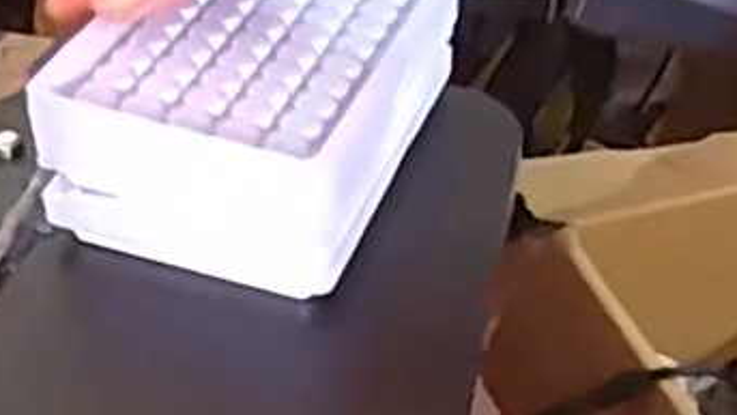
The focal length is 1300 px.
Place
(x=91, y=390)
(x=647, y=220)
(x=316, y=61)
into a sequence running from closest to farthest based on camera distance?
1. (x=91, y=390)
2. (x=316, y=61)
3. (x=647, y=220)

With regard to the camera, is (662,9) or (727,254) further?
(727,254)

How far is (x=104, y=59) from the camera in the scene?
0.404 m

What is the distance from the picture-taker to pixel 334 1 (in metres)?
0.439

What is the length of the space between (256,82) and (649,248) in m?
0.369

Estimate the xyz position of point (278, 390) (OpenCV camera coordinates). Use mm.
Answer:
(-26, 53, 376)

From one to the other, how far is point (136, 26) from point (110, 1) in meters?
0.017

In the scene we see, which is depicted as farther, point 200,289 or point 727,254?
point 727,254

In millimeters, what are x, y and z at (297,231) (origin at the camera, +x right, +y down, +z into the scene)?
(-21, 7, 380)

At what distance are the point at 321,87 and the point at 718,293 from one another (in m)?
0.409

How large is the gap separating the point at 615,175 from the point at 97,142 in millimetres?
454

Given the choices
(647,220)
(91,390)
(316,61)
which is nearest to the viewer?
(91,390)

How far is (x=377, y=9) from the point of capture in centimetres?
43.5

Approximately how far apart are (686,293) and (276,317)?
0.400 metres

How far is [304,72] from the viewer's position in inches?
15.99

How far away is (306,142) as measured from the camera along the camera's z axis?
37.7cm

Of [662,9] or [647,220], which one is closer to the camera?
[662,9]

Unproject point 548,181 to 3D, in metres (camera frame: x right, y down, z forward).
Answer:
(0.105, -0.015, 0.776)

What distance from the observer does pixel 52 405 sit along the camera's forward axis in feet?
1.198

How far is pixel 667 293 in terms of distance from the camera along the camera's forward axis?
0.737 meters

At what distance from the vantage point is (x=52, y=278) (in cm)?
40.7

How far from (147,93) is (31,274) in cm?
7.1

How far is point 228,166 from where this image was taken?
1.222ft
